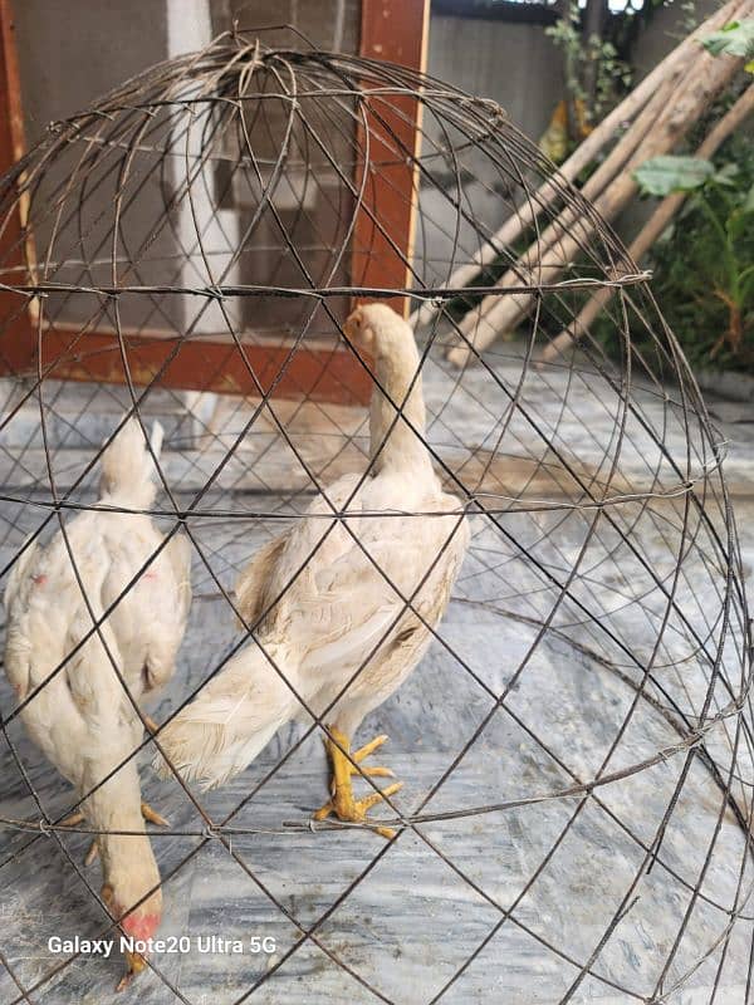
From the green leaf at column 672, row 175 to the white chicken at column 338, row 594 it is 1.31 meters.
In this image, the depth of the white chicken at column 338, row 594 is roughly 0.79 meters.
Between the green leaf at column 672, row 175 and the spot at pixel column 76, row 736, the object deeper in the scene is the green leaf at column 672, row 175.
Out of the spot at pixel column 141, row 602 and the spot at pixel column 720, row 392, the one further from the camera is the spot at pixel column 720, row 392.
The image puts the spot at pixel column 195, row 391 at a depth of 1.62 meters.
